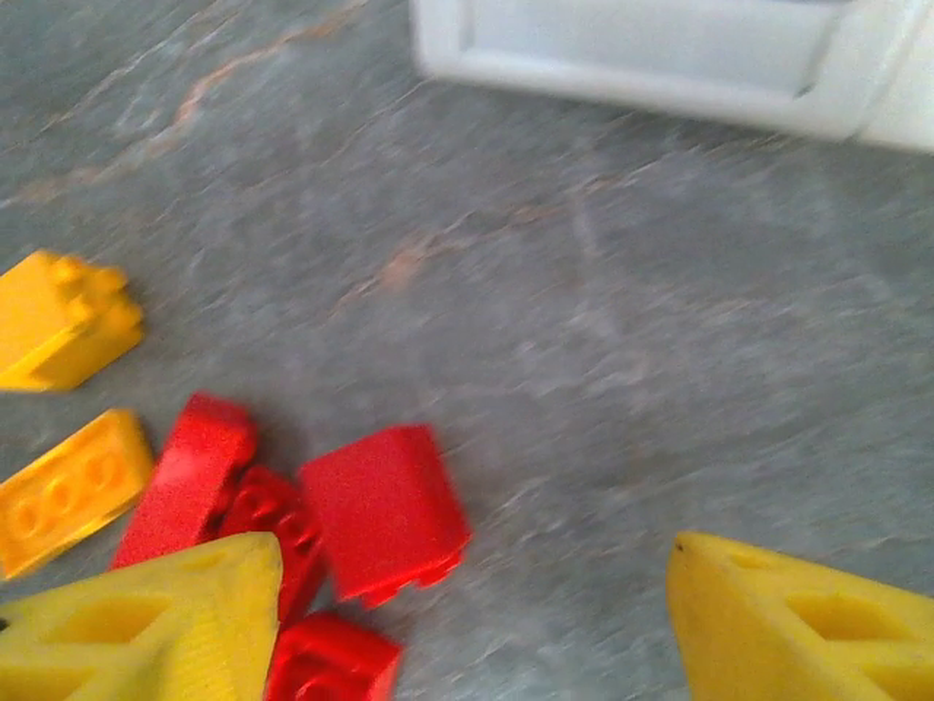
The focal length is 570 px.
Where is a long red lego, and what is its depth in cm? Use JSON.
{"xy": [267, 503], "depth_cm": 17.1}
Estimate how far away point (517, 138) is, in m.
0.190
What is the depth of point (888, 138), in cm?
13.9
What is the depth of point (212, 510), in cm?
17.2
